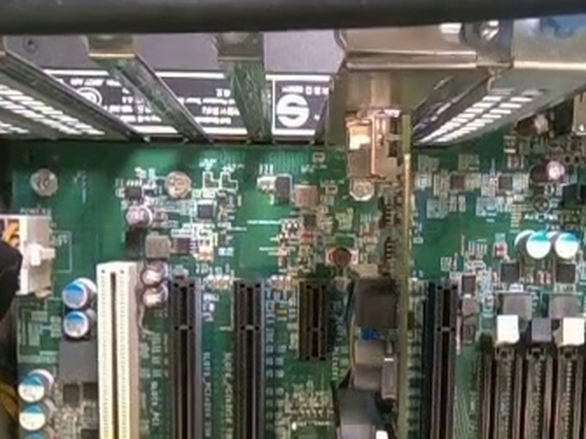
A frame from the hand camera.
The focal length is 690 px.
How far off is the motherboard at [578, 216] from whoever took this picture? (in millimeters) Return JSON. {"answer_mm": 224}
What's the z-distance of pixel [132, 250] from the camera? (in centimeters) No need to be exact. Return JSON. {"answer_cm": 22}
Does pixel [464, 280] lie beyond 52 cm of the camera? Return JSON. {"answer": false}
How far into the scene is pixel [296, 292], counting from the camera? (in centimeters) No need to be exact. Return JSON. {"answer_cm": 22}
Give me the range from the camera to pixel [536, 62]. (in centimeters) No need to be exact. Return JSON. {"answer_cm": 11}
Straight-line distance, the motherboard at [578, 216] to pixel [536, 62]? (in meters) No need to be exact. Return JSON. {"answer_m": 0.13}
